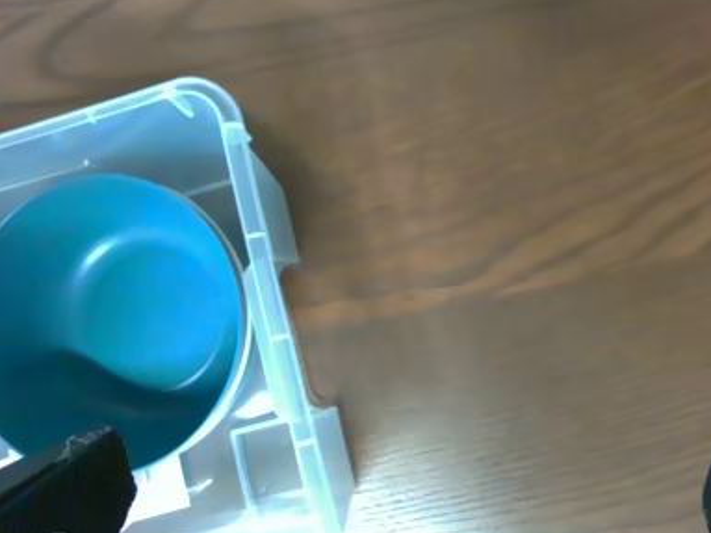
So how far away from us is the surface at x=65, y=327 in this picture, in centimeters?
It's roughly 41 cm from the lens.
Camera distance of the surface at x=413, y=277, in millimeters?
It's 415 mm away.
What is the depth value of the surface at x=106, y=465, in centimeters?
Looks like 10 cm.
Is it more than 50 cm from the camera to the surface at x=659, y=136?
No.
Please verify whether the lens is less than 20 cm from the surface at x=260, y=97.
No.
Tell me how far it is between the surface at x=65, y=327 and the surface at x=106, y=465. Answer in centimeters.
I get 35 cm.
